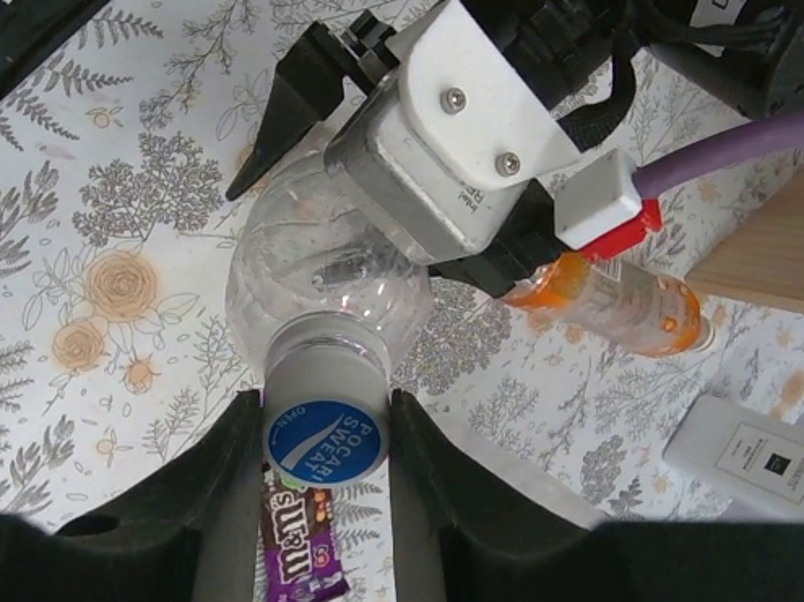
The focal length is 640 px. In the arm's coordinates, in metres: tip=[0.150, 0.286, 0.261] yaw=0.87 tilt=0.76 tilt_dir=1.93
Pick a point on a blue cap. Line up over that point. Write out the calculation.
Blue cap: pixel (324, 442)
Spot straight below the gripper: (329, 405)
Gap right in the image ≈ -0.006 m
Gap up in the image ≈ -0.004 m
Image right, in the arm's axes = (cos(yaw), sin(yaw)) = (cos(0.87), sin(0.87)) = (0.645, 0.764)
Image up, in the arm's axes = (-sin(yaw), cos(yaw)) = (-0.764, 0.645)
Move = gap right * image right + gap up * image up = -0.006 * (0.645, 0.764) + (-0.004) * (-0.764, 0.645) = (-0.001, -0.007) m
Goal = tip + move = (0.150, 0.286) + (-0.001, -0.007) = (0.149, 0.279) m
Distance to move = sqrt((-0.001)^2 + (-0.007)^2) = 0.007 m
Already lined up (within 0.02 m)? 0.007 < 0.02, so yes
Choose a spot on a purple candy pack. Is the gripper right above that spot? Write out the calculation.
Purple candy pack: pixel (299, 554)
Spot straight below the gripper: (329, 405)
Gap right in the image ≈ 0.082 m (measured in the arm's xy plane; from this camera angle, the point appears left of the landing spot)
Gap up in the image ≈ -0.200 m
Image right, in the arm's axes = (cos(yaw), sin(yaw)) = (cos(0.87), sin(0.87)) = (0.645, 0.764)
Image up, in the arm's axes = (-sin(yaw), cos(yaw)) = (-0.764, 0.645)
Move = gap right * image right + gap up * image up = 0.082 * (0.645, 0.764) + (-0.200) * (-0.764, 0.645) = (0.206, -0.066) m
Goal = tip + move = (0.150, 0.286) + (0.206, -0.066) = (0.356, 0.220) m
Distance to move = sqrt(0.206^2 + (-0.066)^2) = 0.216 m
Lined up (within 0.02 m)? 0.216 >= 0.02, so no
